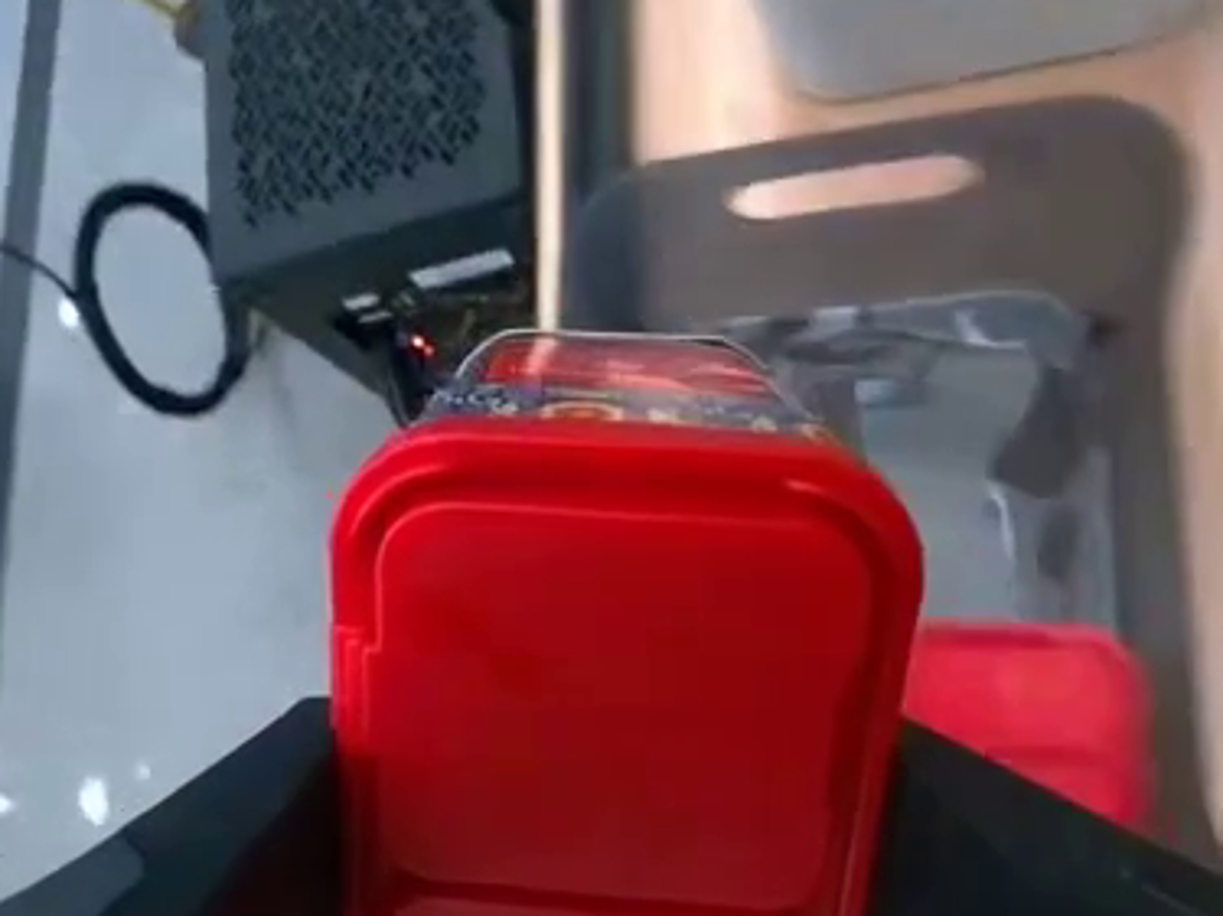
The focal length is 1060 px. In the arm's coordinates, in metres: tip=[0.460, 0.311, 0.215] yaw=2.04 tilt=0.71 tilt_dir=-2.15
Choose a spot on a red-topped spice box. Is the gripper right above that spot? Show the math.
Red-topped spice box: at (624, 761)
Spot straight below the gripper: (594, 758)
Gap right in the image ~ 0.009 m
Gap up in the image ~ -0.002 m
Image right, in the arm's axes = (cos(yaw), sin(yaw)) = (cos(2.04), sin(2.04)) = (-0.452, 0.892)
Image up, in the arm's axes = (-sin(yaw), cos(yaw)) = (-0.892, -0.452)
Move = gap right * image right + gap up * image up = 0.009 * (-0.452, 0.892) + (-0.002) * (-0.892, -0.452) = (-0.002, 0.009) m
Goal = tip + move = (0.460, 0.311) + (-0.002, 0.009) = (0.458, 0.320) m
Distance to move = sqrt((-0.002)**2 + 0.009**2) = 0.009 m
Lined up (within 0.02 m)? 0.009 < 0.02, so yes
